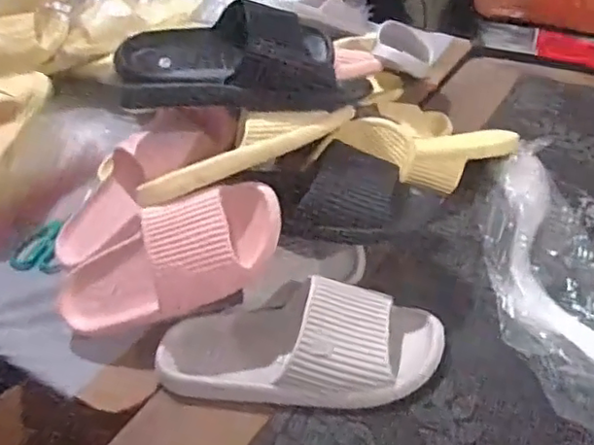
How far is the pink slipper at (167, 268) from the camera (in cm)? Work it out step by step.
Edges: (62, 287), (280, 230)
True size across the line of sight ≈ 23.5 cm
Size in pixels = √((280 − 62)² + (287 − 230)²) = 225 px
Focal length ≈ 620 px
Distance = focal length × true size / size in pixels = 620 × 23.5 / 225 = 64.8 cm
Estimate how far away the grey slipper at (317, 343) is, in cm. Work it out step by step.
Edges: (162, 337), (443, 353)
True size across the line of sight ≈ 28.2 cm
Size in pixels = √((443 − 162)² + (353 − 337)²) = 281 px
Distance = focal length × true size / size in pixels = 620 × 28.2 / 281 = 62.2 cm
